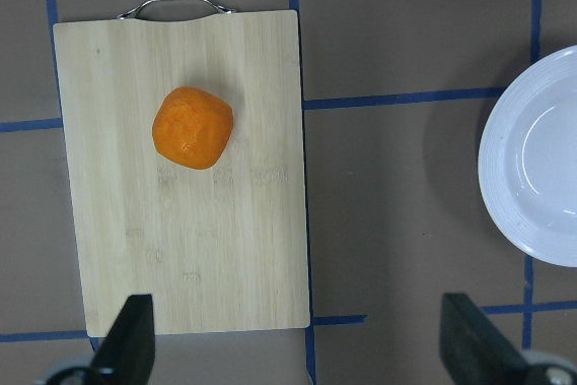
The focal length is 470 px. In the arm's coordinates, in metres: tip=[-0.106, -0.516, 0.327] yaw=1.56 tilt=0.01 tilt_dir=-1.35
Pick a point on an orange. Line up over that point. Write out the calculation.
Orange: at (195, 121)
Going straight down, the gripper lands at: (273, 162)
Offset right in the image ≈ -0.069 m
Offset up in the image ≈ 0.048 m
Image right, in the arm's axes = (cos(yaw), sin(yaw)) = (cos(1.56), sin(1.56)) = (0.011, 1.000)
Image up, in the arm's axes = (-sin(yaw), cos(yaw)) = (-1.000, 0.011)
Move = offset right * image right + offset up * image up = -0.069 * (0.011, 1.000) + 0.048 * (-1.000, 0.011) = (-0.049, -0.068) m
Target = tip + move = (-0.106, -0.516) + (-0.049, -0.068) = (-0.155, -0.584) m
Distance to move = sqrt((-0.049)^2 + (-0.068)^2) = 0.084 m
Lined up to begin with (within 0.02 m)? 0.084 >= 0.02, so no
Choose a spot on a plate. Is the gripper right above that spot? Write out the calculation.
Plate: at (528, 143)
Going straight down, the gripper lands at: (273, 162)
Offset right in the image ≈ 0.258 m
Offset up in the image ≈ 0.016 m
Image right, in the arm's axes = (cos(yaw), sin(yaw)) = (cos(1.56), sin(1.56)) = (0.011, 1.000)
Image up, in the arm's axes = (-sin(yaw), cos(yaw)) = (-1.000, 0.011)
Move = offset right * image right + offset up * image up = 0.258 * (0.011, 1.000) + 0.016 * (-1.000, 0.011) = (-0.013, 0.258) m
Target = tip + move = (-0.106, -0.516) + (-0.013, 0.258) = (-0.119, -0.258) m
Distance to move = sqrt((-0.013)^2 + 0.258^2) = 0.258 m
Lined up (within 0.02 m)? 0.258 >= 0.02, so no
